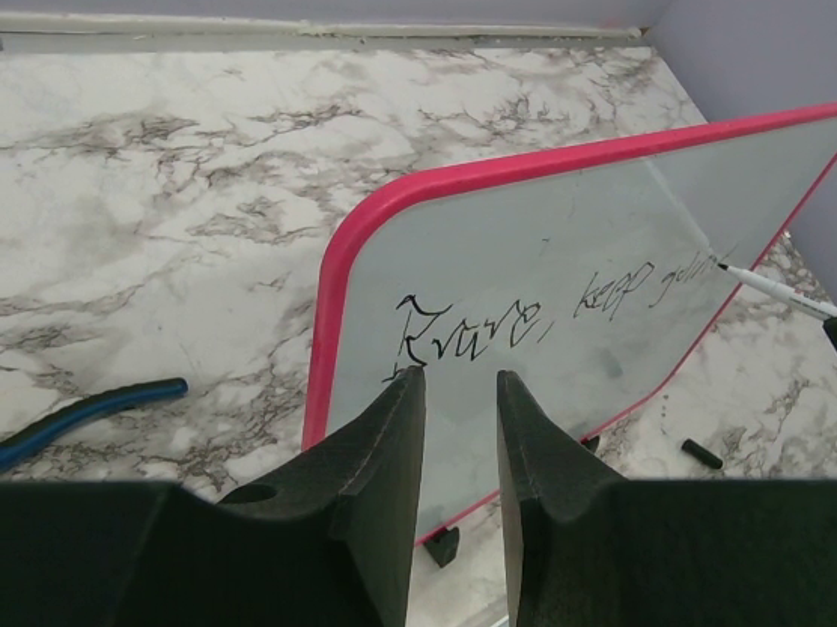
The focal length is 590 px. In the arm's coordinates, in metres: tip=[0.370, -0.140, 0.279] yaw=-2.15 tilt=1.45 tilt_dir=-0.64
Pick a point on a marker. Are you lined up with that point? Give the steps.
Marker: pixel (785, 293)
Where the gripper would land if it went straight down: (283, 554)
Gap right in the picture ≈ 0.225 m
Gap up in the picture ≈ 0.124 m
Picture right, in the arm's axes = (cos(yaw), sin(yaw)) = (cos(-2.15), sin(-2.15)) = (-0.547, -0.837)
Picture up, in the arm's axes = (-sin(yaw), cos(yaw)) = (0.837, -0.547)
Move = gap right · picture right + gap up · picture up = 0.225 · (-0.547, -0.837) + 0.124 · (0.837, -0.547) = (-0.019, -0.256) m
Target = tip + move = (0.370, -0.140) + (-0.019, -0.256) = (0.351, -0.396) m
Distance to move = √((-0.019)² + (-0.256)²) = 0.257 m
Lined up (within 0.02 m)? 0.257 ≥ 0.02, so no
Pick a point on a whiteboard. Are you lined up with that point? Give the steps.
Whiteboard: pixel (557, 265)
Where the gripper would land if it went straight down: (283, 554)
Gap right in the picture ≈ 0.047 m
Gap up in the picture ≈ 0.067 m
Picture right, in the arm's axes = (cos(yaw), sin(yaw)) = (cos(-2.15), sin(-2.15)) = (-0.547, -0.837)
Picture up, in the arm's axes = (-sin(yaw), cos(yaw)) = (0.837, -0.547)
Move = gap right · picture right + gap up · picture up = 0.047 · (-0.547, -0.837) + 0.067 · (0.837, -0.547) = (0.030, -0.076) m
Target = tip + move = (0.370, -0.140) + (0.030, -0.076) = (0.400, -0.216) m
Distance to move = √(0.030² + (-0.076)²) = 0.082 m
Lined up (within 0.02 m)? 0.082 ≥ 0.02, so no
